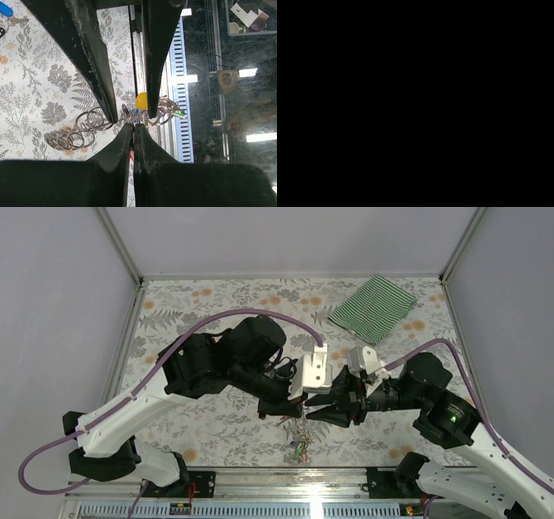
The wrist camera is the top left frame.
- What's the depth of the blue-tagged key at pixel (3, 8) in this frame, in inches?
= 17.6
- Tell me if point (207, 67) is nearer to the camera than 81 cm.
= yep
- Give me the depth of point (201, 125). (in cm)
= 48.8
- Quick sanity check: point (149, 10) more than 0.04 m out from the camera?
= yep
